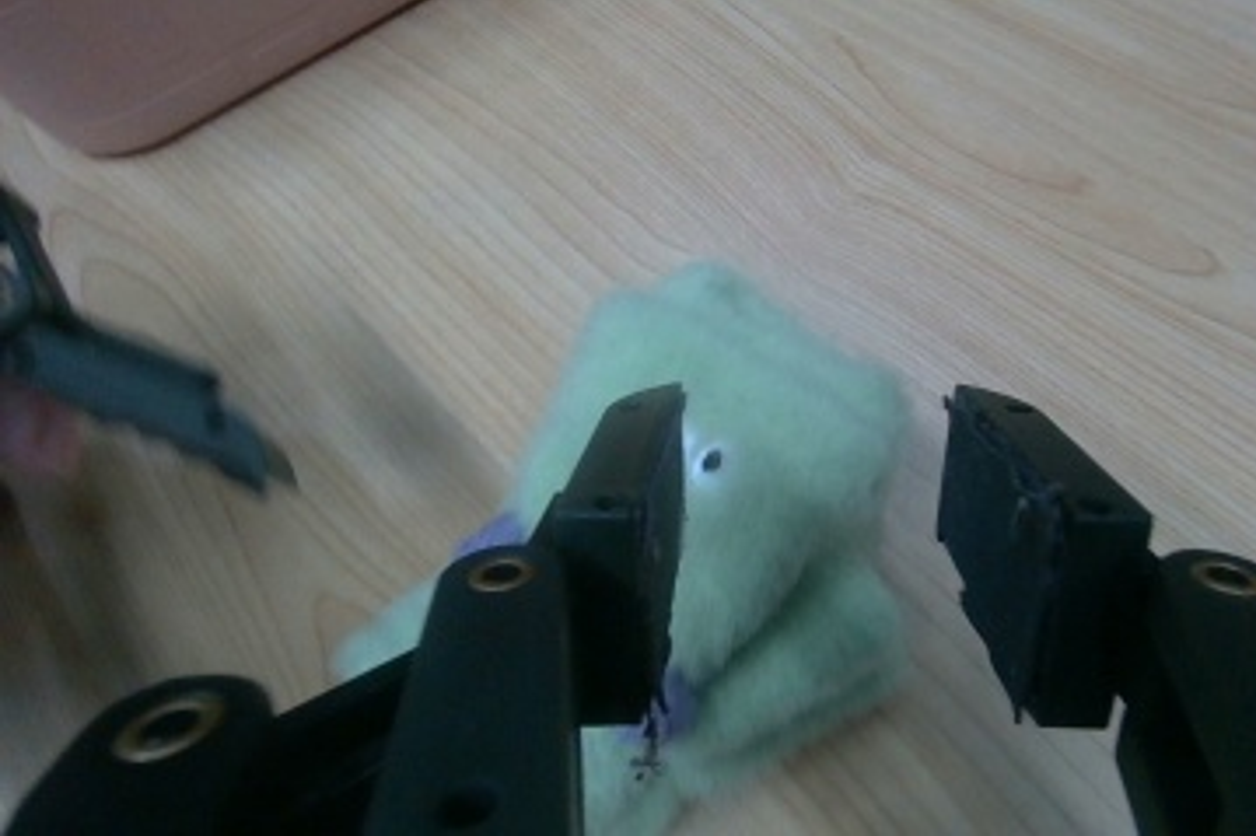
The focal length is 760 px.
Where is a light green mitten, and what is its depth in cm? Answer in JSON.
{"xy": [785, 627], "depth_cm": 13.9}
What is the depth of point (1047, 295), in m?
0.204
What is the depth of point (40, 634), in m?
0.181
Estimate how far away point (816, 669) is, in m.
0.138
